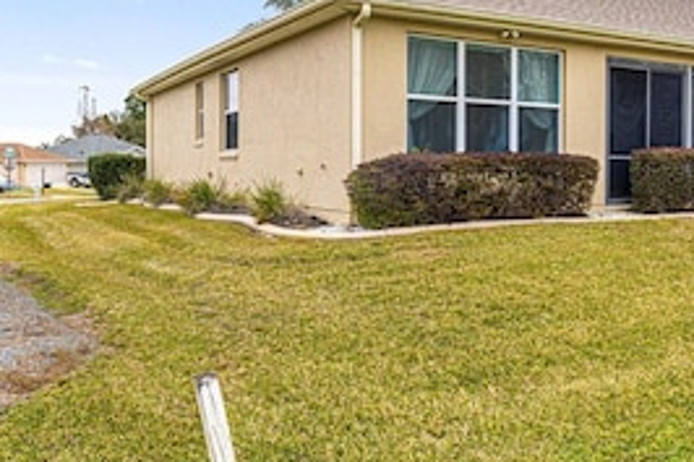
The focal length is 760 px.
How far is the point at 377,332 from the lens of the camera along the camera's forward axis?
6.42 meters

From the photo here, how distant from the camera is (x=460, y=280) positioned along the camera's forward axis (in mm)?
7593

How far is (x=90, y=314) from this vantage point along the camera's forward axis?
829 cm

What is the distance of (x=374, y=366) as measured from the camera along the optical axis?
223 inches

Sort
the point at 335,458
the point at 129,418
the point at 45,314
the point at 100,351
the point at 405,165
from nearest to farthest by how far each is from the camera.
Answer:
the point at 335,458, the point at 129,418, the point at 100,351, the point at 45,314, the point at 405,165

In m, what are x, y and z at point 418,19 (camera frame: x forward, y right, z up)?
(11.29, 1.10, 3.18)

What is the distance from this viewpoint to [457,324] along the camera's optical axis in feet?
21.0

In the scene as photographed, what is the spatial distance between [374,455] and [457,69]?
8629mm

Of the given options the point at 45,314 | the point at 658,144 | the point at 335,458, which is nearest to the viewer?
the point at 335,458

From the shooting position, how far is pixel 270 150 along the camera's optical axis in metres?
14.8

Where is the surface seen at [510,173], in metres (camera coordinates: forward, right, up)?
(11.02, 2.42, 0.85)

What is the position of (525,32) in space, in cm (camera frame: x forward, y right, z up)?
(1182, 288, 321)

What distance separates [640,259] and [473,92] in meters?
4.81

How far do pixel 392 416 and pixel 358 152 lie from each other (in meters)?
6.99

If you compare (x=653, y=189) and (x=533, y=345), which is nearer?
(x=533, y=345)

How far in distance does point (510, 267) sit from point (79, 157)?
6120cm

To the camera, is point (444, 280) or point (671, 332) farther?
point (444, 280)

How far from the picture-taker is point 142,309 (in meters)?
8.07

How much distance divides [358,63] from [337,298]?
15.8ft

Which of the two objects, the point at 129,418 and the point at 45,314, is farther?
the point at 45,314

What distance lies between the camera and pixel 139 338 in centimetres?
705

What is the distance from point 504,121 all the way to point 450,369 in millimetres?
7493

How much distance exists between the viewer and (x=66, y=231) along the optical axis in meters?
15.9
